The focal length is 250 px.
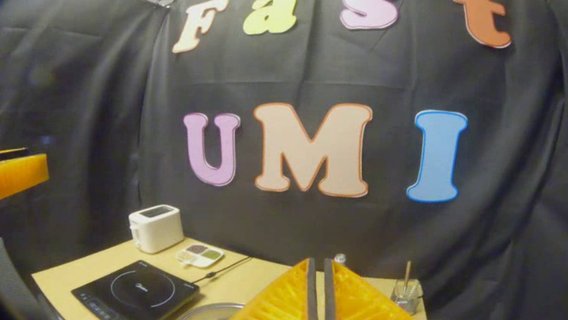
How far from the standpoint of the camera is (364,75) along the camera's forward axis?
65.6 cm

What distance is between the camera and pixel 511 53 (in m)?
0.45

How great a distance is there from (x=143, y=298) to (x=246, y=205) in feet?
1.73

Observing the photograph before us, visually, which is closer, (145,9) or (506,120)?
(506,120)

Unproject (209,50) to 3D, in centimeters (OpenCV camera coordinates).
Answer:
(-30.7, -48.1, 84.5)

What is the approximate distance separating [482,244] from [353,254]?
1.508 feet

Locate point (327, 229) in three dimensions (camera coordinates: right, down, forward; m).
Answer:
(0.138, 0.262, 0.773)

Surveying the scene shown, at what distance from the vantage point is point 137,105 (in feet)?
3.31

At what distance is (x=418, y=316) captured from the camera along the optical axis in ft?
1.56

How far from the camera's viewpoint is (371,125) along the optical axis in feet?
2.20

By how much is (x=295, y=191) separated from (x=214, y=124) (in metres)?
0.40

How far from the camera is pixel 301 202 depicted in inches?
31.06

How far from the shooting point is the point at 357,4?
625 millimetres

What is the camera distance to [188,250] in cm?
86.5

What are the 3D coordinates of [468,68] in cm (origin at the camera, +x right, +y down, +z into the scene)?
(53.5, -31.6, 52.9)

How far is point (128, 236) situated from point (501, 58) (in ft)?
5.64

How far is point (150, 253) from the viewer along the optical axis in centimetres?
80.4

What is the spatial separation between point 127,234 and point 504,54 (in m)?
1.74

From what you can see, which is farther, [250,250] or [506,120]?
[250,250]

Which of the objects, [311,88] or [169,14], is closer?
[311,88]

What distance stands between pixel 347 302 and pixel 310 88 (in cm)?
71.0
